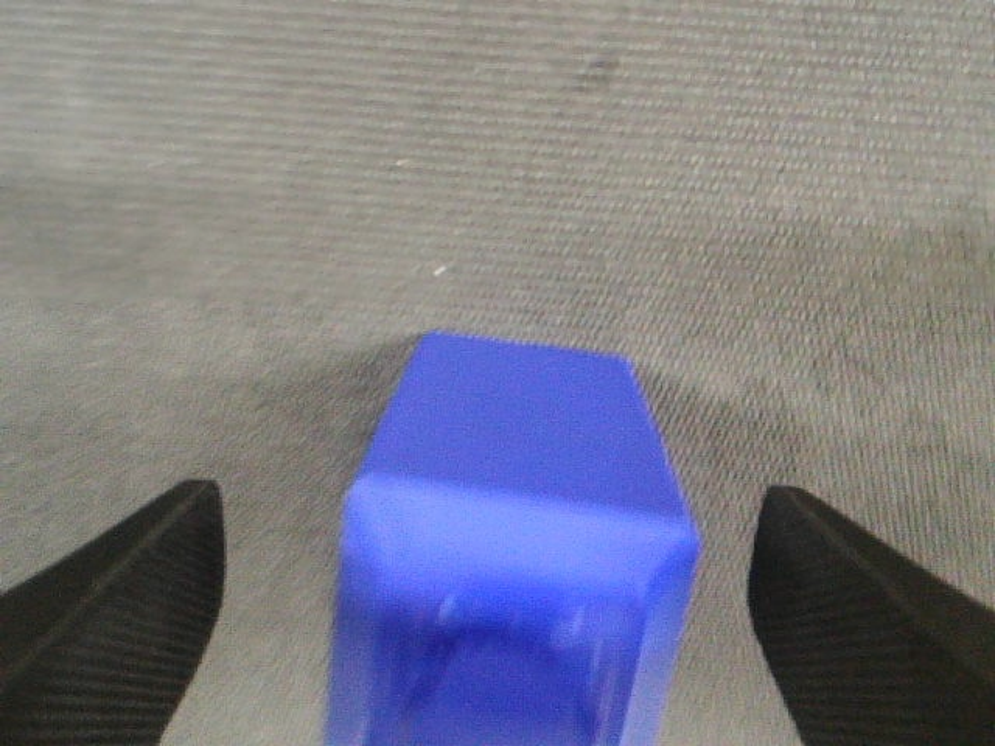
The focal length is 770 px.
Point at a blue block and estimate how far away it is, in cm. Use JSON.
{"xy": [520, 536], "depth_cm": 9.7}
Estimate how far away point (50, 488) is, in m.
0.191
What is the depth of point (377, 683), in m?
0.099
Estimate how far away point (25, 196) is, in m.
0.172
